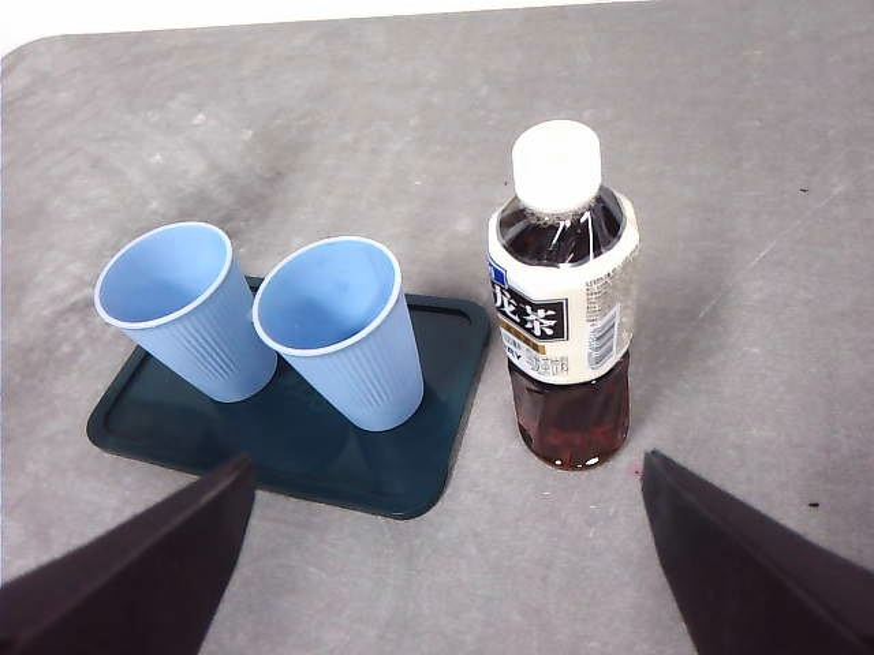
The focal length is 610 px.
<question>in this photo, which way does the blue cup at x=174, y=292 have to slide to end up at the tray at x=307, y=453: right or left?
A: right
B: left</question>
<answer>A</answer>
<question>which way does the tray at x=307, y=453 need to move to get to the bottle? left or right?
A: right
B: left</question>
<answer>A</answer>
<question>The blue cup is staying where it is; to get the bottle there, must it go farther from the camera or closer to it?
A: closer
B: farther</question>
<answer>B</answer>
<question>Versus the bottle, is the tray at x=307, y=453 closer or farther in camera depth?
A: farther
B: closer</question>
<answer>A</answer>
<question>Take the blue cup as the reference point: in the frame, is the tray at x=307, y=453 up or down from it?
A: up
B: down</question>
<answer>B</answer>
